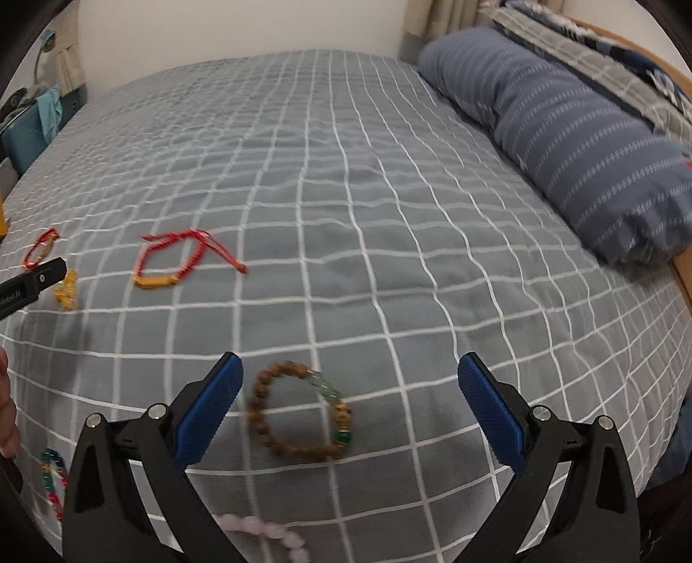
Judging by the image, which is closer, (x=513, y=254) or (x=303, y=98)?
(x=513, y=254)

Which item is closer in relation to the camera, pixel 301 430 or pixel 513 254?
pixel 301 430

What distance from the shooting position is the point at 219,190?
0.25 metres

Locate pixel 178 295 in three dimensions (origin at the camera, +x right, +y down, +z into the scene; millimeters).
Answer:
(-127, 10, 163)

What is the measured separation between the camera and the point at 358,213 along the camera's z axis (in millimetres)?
240

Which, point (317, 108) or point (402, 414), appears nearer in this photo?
point (402, 414)

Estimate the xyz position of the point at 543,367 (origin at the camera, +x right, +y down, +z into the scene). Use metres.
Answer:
(0.154, 0.070, 0.168)

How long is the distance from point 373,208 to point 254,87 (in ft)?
1.96

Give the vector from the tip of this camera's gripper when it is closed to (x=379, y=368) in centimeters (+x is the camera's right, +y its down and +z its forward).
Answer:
(1.5, 1.7, 2.9)

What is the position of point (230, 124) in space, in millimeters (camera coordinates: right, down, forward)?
(-220, -280, 380)

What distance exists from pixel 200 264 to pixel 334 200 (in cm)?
13.8

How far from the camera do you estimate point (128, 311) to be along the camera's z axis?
14.7cm

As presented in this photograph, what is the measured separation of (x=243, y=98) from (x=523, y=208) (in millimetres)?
616

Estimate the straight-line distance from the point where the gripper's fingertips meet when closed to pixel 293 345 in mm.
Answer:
48

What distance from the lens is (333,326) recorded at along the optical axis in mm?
171

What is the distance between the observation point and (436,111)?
54.5 centimetres

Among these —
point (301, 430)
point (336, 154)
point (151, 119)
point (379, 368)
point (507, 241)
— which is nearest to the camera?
point (301, 430)

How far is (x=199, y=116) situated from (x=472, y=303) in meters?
0.58

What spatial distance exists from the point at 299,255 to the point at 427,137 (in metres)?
0.37

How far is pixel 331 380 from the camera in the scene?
15.0 cm

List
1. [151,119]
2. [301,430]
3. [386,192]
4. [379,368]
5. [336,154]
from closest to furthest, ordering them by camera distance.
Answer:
[301,430] < [379,368] < [386,192] < [336,154] < [151,119]

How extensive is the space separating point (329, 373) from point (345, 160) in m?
0.26

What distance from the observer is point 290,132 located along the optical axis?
0.37 meters

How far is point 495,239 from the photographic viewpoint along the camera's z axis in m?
0.24

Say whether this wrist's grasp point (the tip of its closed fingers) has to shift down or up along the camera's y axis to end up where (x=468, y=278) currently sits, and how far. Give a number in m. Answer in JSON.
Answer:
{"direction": "up", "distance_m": 0.039}

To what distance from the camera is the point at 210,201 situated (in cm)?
23.3

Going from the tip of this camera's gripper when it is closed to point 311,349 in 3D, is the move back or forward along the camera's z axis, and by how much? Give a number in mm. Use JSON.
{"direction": "forward", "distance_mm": 31}
